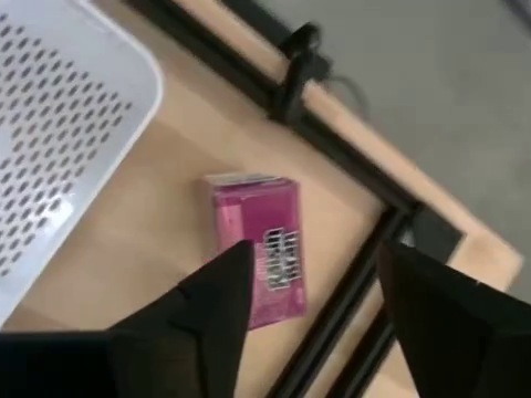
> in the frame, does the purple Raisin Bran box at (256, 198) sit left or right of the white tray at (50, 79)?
right
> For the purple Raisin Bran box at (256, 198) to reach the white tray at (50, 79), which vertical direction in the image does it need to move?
up
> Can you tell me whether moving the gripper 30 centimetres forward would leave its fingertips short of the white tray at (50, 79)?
no
